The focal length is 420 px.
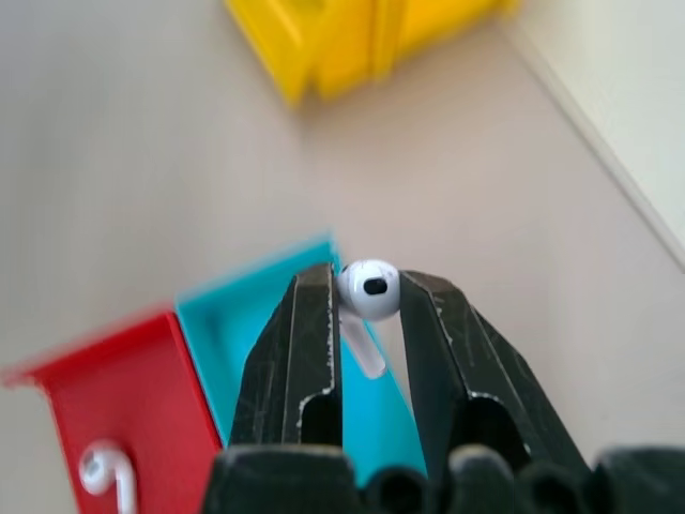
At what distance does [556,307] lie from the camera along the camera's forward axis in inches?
7.04

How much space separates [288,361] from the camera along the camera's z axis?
0.07m

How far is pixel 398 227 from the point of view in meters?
0.19

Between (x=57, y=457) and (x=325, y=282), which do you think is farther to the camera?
(x=57, y=457)

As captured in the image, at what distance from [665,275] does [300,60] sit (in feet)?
0.60

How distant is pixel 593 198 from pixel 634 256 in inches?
1.20

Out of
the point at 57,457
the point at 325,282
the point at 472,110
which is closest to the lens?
the point at 325,282

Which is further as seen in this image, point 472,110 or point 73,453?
point 472,110

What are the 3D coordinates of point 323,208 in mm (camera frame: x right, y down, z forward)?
(-7, -21, 189)

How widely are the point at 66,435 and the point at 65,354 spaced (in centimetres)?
3.3

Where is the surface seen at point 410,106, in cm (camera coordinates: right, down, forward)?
(3.4, -7.0, 20.0)

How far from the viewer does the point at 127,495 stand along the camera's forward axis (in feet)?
0.52

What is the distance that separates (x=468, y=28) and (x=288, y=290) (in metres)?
0.19

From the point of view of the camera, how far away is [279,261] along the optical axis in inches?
6.68

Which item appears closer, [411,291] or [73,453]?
[411,291]

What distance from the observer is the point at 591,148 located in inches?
7.74

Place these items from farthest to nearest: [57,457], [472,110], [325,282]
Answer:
[472,110] → [57,457] → [325,282]

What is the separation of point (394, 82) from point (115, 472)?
0.671ft

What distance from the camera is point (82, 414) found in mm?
165

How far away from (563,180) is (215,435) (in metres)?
0.18

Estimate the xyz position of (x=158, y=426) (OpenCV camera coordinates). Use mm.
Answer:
(-70, 67, 164)

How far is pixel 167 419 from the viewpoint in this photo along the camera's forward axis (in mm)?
164

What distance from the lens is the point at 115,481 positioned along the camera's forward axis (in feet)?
0.53
